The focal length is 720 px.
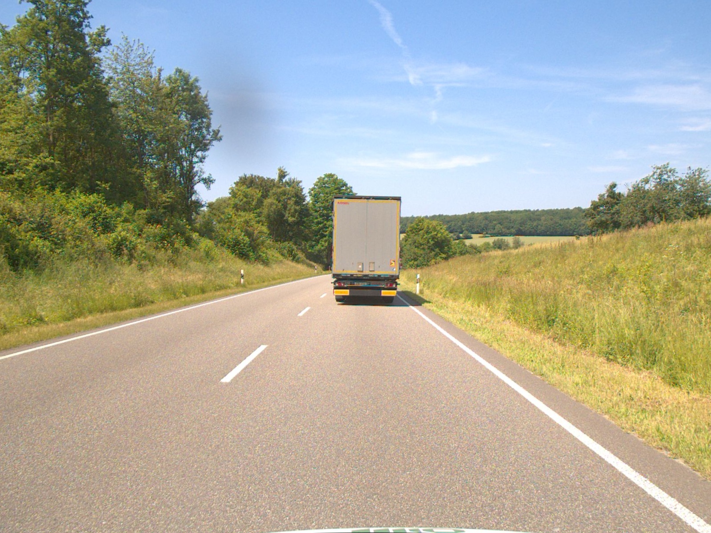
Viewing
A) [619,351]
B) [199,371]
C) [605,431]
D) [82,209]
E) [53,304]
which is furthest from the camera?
[82,209]

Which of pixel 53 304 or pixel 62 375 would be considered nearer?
pixel 62 375

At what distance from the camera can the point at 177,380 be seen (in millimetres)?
9358

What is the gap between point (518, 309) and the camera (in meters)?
19.6

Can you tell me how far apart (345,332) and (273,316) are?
4801 millimetres

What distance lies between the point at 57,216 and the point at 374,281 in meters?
13.7

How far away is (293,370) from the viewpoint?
10.4 metres

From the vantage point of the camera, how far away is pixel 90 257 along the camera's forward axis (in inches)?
1218

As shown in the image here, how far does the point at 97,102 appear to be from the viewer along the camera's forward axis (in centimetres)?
4816

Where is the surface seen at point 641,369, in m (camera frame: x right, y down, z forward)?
(4.32, 1.49, 10.79)

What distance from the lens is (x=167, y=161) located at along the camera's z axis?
68.2 metres

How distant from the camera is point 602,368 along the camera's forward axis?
35.1 feet

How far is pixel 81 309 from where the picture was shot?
20.1 meters

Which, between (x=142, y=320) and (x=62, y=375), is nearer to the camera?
(x=62, y=375)

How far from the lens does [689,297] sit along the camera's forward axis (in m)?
15.0

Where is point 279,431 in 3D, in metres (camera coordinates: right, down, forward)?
(-0.69, 1.43, 6.55)

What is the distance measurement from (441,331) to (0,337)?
30.5 feet

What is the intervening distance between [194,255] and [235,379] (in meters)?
42.0

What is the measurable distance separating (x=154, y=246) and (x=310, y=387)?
1348 inches

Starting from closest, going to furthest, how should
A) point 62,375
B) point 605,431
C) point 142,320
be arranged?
point 605,431 < point 62,375 < point 142,320

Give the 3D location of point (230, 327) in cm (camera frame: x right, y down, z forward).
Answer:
(-296, 137, 1715)

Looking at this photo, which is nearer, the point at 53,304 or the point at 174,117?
the point at 53,304

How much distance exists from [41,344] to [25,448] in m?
7.82
